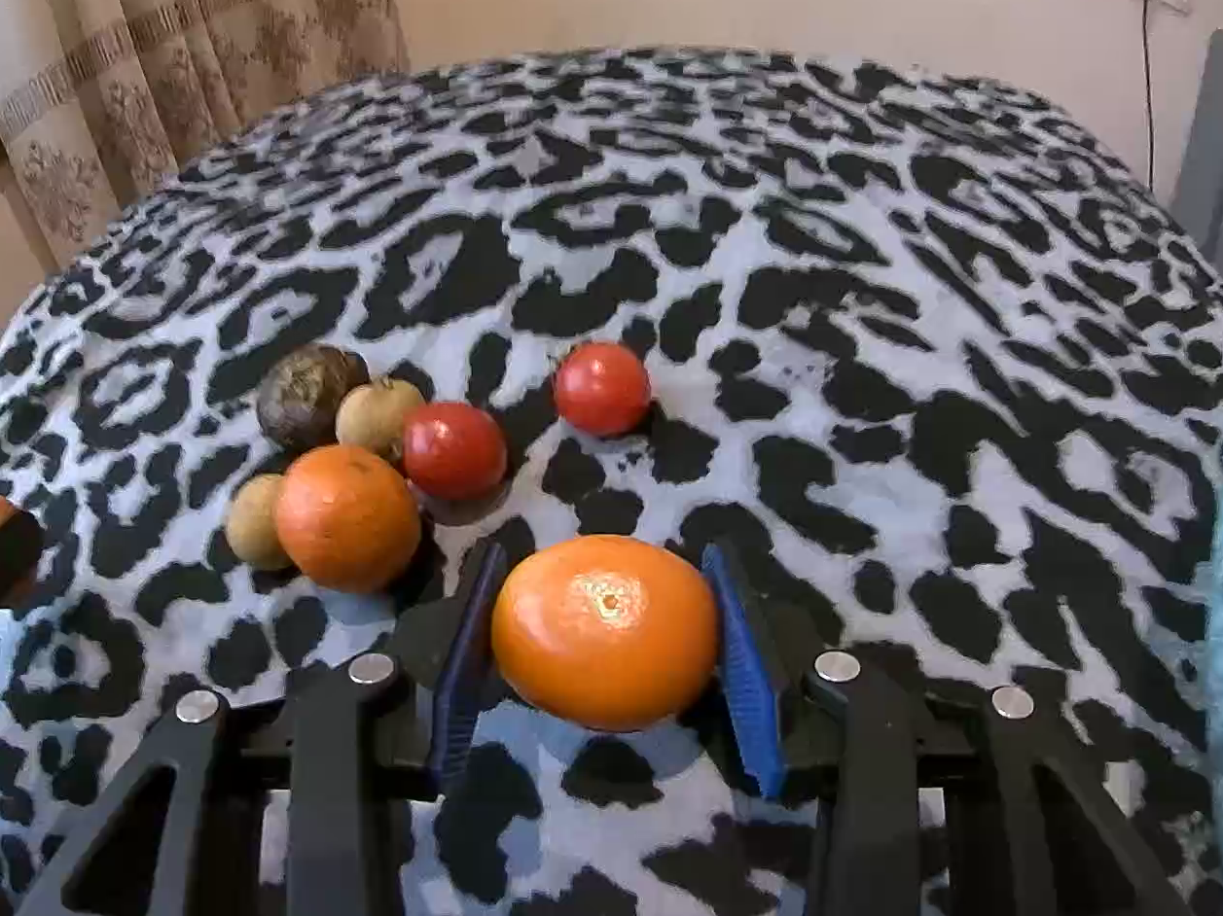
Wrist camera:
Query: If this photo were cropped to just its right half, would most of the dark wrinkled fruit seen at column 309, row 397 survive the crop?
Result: No.
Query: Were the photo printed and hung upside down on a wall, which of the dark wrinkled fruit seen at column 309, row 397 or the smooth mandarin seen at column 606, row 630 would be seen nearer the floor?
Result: The dark wrinkled fruit.
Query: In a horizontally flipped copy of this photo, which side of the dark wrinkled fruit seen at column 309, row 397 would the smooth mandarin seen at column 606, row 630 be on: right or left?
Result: Left.
